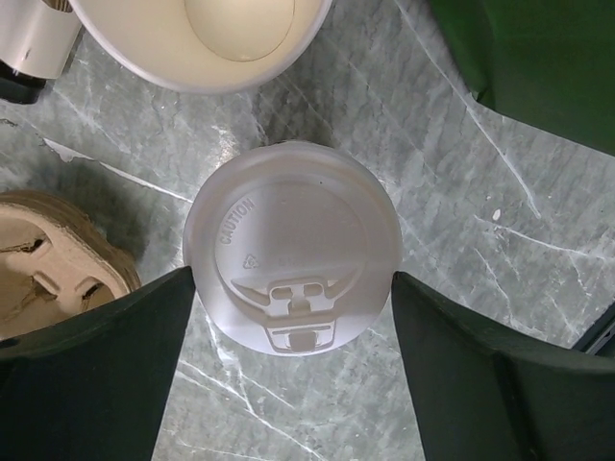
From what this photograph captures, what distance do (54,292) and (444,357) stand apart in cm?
26.3

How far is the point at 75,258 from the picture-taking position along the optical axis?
0.203 metres

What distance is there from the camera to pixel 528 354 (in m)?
0.069

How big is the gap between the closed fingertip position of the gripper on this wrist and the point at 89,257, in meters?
0.122

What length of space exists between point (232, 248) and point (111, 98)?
0.155 metres

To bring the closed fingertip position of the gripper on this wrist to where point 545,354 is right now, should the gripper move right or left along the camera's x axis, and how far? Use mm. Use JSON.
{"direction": "right", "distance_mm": 51}

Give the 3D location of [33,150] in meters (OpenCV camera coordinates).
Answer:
(-0.175, -0.053, 0.239)

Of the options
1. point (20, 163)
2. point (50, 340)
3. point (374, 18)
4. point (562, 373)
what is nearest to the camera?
point (562, 373)

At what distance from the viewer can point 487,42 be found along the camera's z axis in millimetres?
192

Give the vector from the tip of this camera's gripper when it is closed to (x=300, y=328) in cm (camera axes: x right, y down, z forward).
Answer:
(0.4, 2.1, 0.2)

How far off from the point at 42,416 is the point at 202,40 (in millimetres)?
211

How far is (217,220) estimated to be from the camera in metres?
0.139

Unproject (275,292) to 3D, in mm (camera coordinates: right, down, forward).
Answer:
(-12, 23, 146)

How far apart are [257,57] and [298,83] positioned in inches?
1.12

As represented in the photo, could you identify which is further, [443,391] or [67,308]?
[67,308]

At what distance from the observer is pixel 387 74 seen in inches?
9.02

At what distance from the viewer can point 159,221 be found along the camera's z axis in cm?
26.0

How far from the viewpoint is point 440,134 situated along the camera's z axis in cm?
24.4

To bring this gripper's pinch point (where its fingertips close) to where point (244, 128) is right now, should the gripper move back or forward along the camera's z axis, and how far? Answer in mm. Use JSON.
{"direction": "forward", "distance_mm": 89}

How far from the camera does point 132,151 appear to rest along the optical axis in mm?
241

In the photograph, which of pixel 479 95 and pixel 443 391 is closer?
pixel 443 391

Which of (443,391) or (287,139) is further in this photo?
(287,139)

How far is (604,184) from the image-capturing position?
0.857 feet

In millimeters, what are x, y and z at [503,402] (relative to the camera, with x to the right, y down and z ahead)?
(34, 29, 64)

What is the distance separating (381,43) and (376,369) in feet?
0.813

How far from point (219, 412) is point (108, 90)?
0.270m

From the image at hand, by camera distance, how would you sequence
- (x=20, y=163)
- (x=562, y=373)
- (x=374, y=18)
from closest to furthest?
1. (x=562, y=373)
2. (x=374, y=18)
3. (x=20, y=163)
